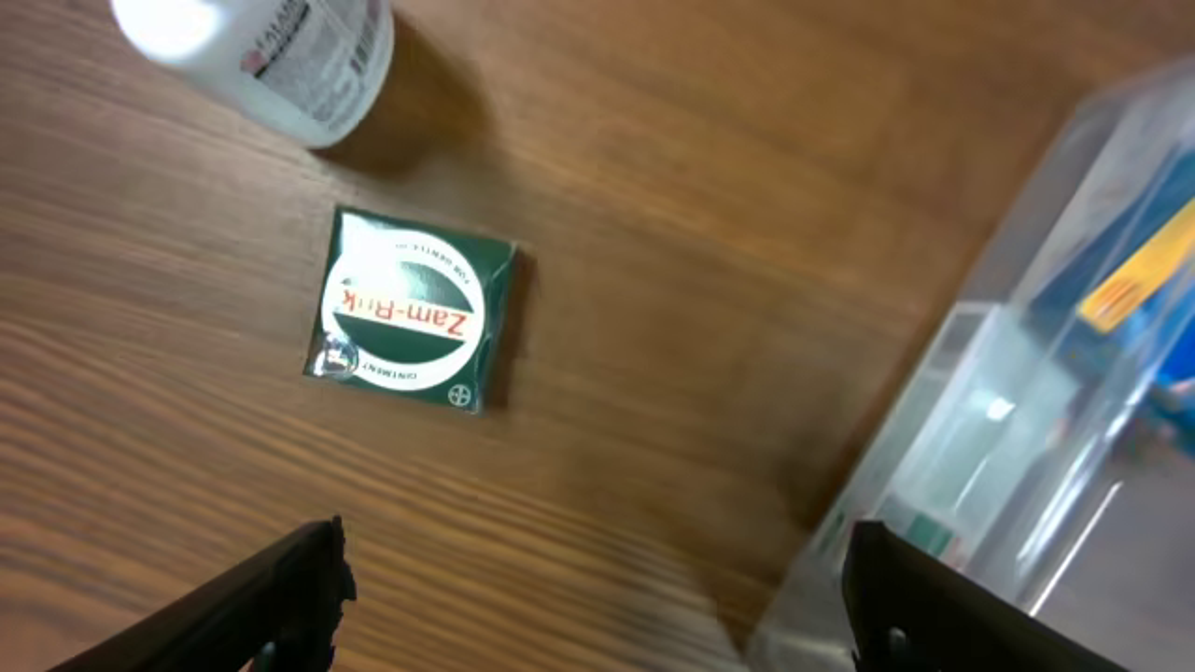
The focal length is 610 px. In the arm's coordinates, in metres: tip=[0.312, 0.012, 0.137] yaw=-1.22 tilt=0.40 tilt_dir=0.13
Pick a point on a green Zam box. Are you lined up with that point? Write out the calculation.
Green Zam box: at (417, 279)
Where the gripper would land: (563, 395)
Offset right in the picture ≈ -0.052 m
Offset up in the picture ≈ 0.045 m
Picture right, in the arm's axes = (cos(yaw), sin(yaw)) = (cos(-1.22), sin(-1.22)) = (0.344, -0.939)
Picture up, in the arm's axes = (-sin(yaw), cos(yaw)) = (0.939, 0.344)
Move = offset right × picture right + offset up × picture up = -0.052 × (0.344, -0.939) + 0.045 × (0.939, 0.344) = (0.024, 0.064) m
New position = tip + move = (0.312, 0.012) + (0.024, 0.064) = (0.336, 0.076) m
Distance to move = √(0.024² + 0.064²) = 0.068 m
Lined up (within 0.02 m)? 0.068 ≥ 0.02, so no
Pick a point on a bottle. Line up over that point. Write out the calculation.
Bottle: at (284, 56)
Where the gripper would land: (563, 395)
Offset right in the picture ≈ -0.076 m
Offset up in the picture ≈ 0.103 m
Picture right, in the arm's axes = (cos(yaw), sin(yaw)) = (cos(-1.22), sin(-1.22)) = (0.344, -0.939)
Picture up, in the arm's axes = (-sin(yaw), cos(yaw)) = (0.939, 0.344)
Move = offset right × picture right + offset up × picture up = -0.076 × (0.344, -0.939) + 0.103 × (0.939, 0.344) = (0.071, 0.107) m
New position = tip + move = (0.312, 0.012) + (0.071, 0.107) = (0.383, 0.119) m
Distance to move = √(0.071² + 0.107²) = 0.128 m
Already lined up (within 0.02 m)? 0.128 ≥ 0.02, so no
